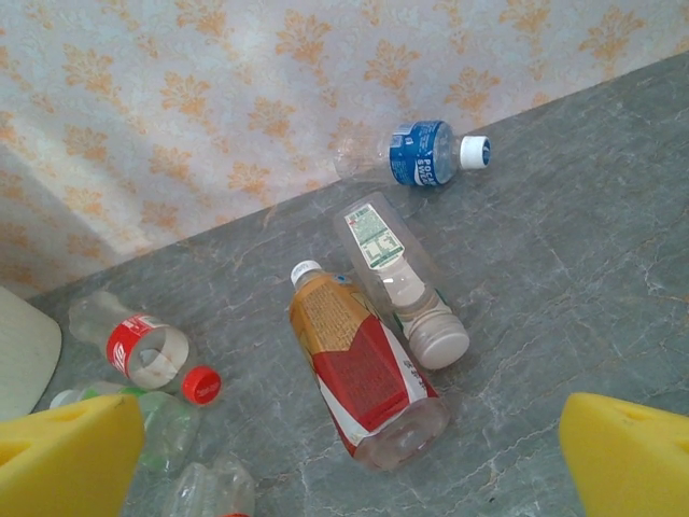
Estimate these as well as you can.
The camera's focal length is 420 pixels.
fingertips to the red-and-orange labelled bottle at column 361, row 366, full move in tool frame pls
right 0.8 cm, then down 11.3 cm, then forward 14.7 cm

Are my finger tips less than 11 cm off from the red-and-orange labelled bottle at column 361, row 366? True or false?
false

